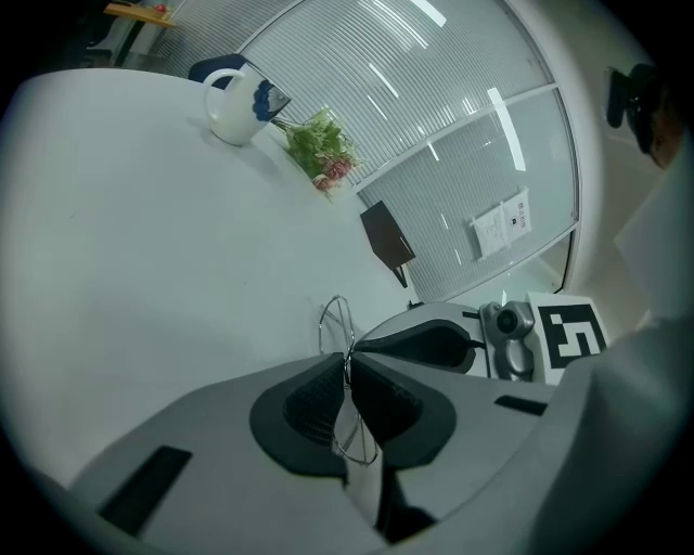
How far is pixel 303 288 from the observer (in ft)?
0.52

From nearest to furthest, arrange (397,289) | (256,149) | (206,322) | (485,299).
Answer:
(206,322) < (256,149) < (397,289) < (485,299)

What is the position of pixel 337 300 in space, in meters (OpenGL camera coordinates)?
(-0.011, -0.034, -0.199)

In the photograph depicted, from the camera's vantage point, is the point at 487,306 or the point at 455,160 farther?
the point at 455,160

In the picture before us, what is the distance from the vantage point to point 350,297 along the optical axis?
230 mm

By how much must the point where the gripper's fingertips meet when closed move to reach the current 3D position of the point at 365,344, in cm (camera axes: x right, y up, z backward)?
(0.7, 0.0, -0.8)

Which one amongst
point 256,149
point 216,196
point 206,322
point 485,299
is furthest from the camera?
point 485,299

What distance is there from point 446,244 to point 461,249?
0.13m

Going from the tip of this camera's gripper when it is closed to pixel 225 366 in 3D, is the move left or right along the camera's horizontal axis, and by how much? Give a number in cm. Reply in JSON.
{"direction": "left", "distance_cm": 7.5}

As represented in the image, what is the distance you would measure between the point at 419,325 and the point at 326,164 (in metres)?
0.34

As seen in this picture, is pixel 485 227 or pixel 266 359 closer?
pixel 266 359

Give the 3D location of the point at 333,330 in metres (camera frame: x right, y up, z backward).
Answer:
(-0.014, -0.059, -0.165)

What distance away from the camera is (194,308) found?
0.07 metres

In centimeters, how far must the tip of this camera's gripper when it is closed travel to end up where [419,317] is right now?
6.0

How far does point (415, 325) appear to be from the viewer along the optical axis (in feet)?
0.41

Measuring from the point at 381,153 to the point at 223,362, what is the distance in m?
0.94

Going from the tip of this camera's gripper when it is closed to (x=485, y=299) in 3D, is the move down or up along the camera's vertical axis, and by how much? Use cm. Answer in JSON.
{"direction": "down", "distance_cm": 19.0}

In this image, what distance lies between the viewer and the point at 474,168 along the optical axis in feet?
2.20

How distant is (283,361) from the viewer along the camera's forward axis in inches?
4.10

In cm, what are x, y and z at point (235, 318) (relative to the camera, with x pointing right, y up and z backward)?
(-7.1, -2.9, -9.1)

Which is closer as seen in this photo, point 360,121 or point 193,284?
point 193,284

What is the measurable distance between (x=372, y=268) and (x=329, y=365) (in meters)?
0.31

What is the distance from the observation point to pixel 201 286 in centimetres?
8.0

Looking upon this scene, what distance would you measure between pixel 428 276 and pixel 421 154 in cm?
78.9

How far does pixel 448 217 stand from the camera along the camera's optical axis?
85.1 centimetres

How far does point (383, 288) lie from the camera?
1.222ft

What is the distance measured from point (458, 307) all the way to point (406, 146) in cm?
87.8
